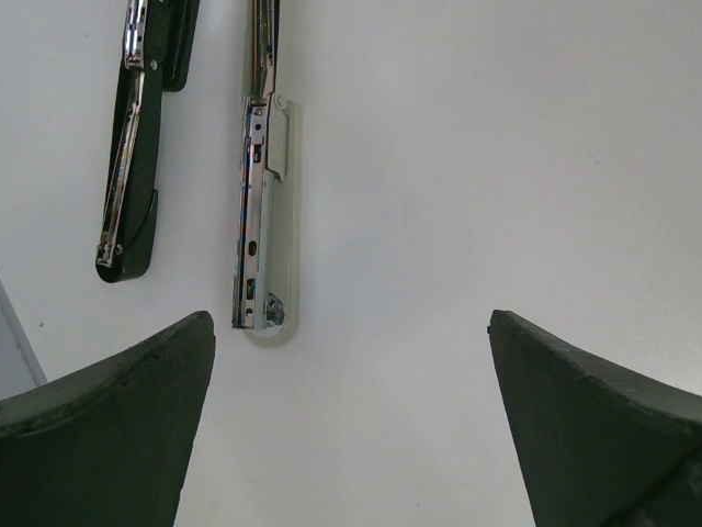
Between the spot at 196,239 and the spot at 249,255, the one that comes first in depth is the spot at 249,255.
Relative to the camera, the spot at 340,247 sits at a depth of 11.3 inches.
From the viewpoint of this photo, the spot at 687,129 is 9.0 inches away.
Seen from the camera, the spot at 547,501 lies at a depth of 4.2 inches.
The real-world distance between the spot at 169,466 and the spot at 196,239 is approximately 8.8 inches.
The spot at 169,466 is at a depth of 4.5 inches.
